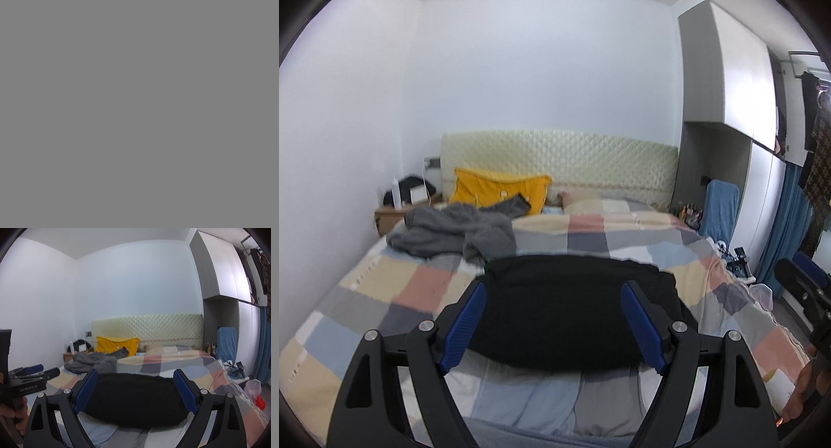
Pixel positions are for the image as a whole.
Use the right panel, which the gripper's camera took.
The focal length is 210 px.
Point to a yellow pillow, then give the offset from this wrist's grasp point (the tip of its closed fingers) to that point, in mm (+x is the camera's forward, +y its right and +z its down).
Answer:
[500,190], offset (1145, -322, -264)

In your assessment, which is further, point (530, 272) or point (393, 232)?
point (393, 232)

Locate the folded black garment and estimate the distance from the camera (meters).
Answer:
(573,309), 0.377 meters

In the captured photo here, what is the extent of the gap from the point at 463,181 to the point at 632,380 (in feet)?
4.38

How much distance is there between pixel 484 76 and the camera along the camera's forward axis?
1.19 metres

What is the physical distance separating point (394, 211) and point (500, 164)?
801mm

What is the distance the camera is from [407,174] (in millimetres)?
1445

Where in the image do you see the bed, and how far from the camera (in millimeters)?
(383, 296), 498 millimeters

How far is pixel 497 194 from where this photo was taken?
126.6 centimetres

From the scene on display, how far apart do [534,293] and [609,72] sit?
5.058 ft

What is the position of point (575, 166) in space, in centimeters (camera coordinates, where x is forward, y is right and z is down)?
(137.4, 15.7, -40.3)

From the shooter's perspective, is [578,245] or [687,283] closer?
[687,283]

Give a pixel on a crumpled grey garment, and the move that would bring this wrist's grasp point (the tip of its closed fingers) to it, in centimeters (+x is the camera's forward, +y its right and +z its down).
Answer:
(451,231), offset (69.4, -42.5, -1.6)

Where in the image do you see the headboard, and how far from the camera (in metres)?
(558, 161), 1.362 metres

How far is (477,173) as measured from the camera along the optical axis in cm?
126.9

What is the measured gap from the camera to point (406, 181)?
1386 millimetres

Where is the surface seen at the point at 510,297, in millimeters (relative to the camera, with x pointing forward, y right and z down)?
(393, -81, 137)

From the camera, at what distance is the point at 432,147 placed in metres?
1.37

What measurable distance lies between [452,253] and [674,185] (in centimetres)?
155.8

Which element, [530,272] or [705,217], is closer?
[530,272]

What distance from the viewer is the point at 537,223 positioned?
1.01 metres

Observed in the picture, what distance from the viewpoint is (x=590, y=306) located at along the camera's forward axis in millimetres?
382
